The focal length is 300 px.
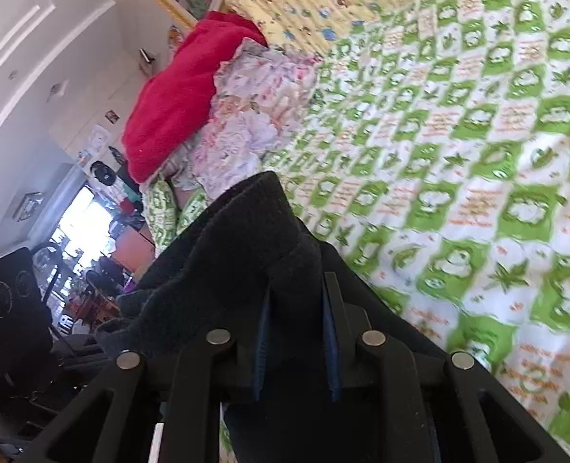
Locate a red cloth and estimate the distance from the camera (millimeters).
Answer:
(185, 94), 628 millimeters

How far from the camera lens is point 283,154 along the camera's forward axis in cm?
50.6

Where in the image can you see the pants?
(239,253)

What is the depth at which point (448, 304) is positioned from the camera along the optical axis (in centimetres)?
14.5

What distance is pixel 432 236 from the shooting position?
18.3 centimetres

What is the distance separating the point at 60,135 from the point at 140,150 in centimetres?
260.3

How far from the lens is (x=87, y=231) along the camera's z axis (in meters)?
4.385

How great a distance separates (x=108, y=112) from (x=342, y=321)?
3.127 meters

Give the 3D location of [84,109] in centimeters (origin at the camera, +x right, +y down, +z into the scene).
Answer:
(-200.5, -114.2, 226.8)

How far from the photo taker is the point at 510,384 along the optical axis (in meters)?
0.092

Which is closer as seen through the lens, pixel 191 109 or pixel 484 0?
pixel 484 0

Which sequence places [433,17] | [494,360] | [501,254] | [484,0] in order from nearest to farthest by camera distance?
[494,360]
[501,254]
[484,0]
[433,17]

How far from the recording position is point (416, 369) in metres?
0.065

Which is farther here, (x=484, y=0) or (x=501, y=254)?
(x=484, y=0)

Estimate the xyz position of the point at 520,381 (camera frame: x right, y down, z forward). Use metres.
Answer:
(0.103, 0.070, 0.088)

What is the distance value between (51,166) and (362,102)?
171.90 inches

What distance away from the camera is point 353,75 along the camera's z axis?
0.467 meters

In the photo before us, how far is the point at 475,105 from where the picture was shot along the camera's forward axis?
212mm

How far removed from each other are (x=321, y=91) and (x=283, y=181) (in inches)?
9.74
